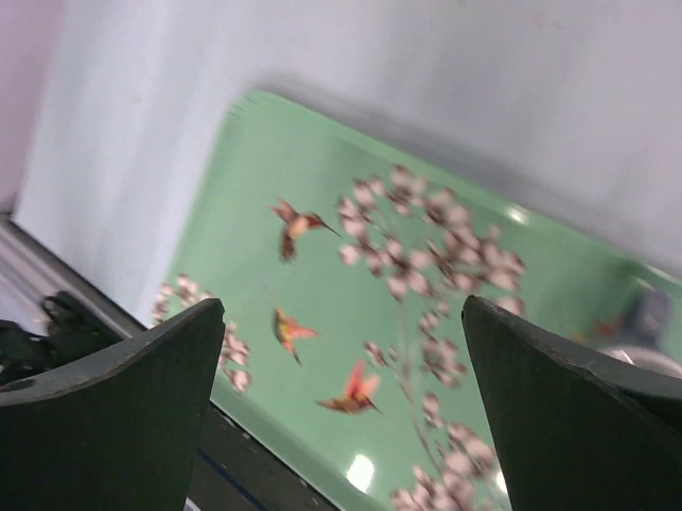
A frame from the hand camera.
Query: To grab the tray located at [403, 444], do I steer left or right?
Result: right
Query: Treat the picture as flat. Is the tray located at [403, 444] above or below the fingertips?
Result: below
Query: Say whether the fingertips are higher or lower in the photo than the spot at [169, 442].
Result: higher
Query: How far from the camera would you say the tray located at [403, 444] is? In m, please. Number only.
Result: 0.364
